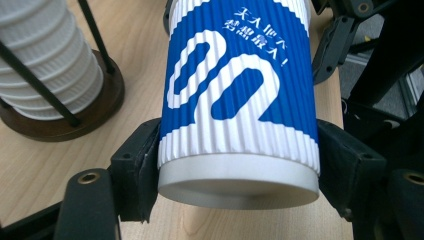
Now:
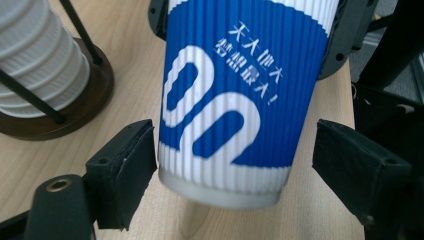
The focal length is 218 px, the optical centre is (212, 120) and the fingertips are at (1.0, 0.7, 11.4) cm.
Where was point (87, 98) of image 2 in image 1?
[100, 104]
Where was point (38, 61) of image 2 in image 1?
[61, 69]
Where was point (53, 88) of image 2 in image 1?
[72, 93]
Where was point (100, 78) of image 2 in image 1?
[112, 86]
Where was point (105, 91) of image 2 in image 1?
[116, 98]
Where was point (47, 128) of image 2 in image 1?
[62, 130]
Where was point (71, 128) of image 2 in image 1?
[84, 131]
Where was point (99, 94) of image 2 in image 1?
[111, 101]
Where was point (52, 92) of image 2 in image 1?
[71, 97]
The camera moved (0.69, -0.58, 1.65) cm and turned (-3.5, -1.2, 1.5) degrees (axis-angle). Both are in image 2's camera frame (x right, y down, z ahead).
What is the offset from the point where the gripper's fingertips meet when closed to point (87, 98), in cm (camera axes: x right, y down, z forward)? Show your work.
In image 1: (100, 104)
Lens distortion: small
Without the rotation = (100, 104) rotated by (3.5, 1.2, -1.5) degrees = (105, 94)
Parallax in x = 105 - 87 = 18 px
Pixels from centre = 105 - 212 = -107 px
Depth = (focal length * move right - pixels from centre * move ahead) / parallax = (218 * 0.69 - (-107) * 1.65) / 18 = (150.42 - (-176.55)) / 18 = 326.97 / 18 = 18.2 cm
Right of the camera = (x - centre x) * depth / focal length = (87 - 212) * 18.2 / 218 = -10.4 cm
Down from the camera = (y - centre y) * depth / focal length = (98 - 120) * 18.2 / 218 = -1.8 cm
From the fingertips = (right, down, depth) - fingertips = (-10.4, -1.8, 18.2) - (1.0, 0.7, 11.4) = (-11.4, -2.5, 6.8) cm
Between the fingers? no
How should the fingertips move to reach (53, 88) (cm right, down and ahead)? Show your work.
In image 1: (72, 93)
Lens distortion: small
Without the rotation = (72, 93) rotated by (3.5, 1.2, -1.5) degrees = (76, 83)
Parallax in x = 76 - 53 = 23 px
Pixels from centre = 76 - 212 = -136 px
Depth = (focal length * move right - pixels from centre * move ahead) / parallax = (218 * 0.69 - (-136) * 1.65) / 23 = (150.42 - (-224.4)) / 23 = 374.82 / 23 = 16.3 cm
Right of the camera = (x - centre x) * depth / focal length = (53 - 212) * 16.3 / 218 = -11.9 cm
Down from the camera = (y - centre y) * depth / focal length = (88 - 120) * 16.3 / 218 = -2.4 cm
From the fingertips = (right, down, depth) - fingertips = (-11.9, -2.4, 16.3) - (1.0, 0.7, 11.4) = (-12.9, -3.1, 4.9) cm
Between the fingers? no
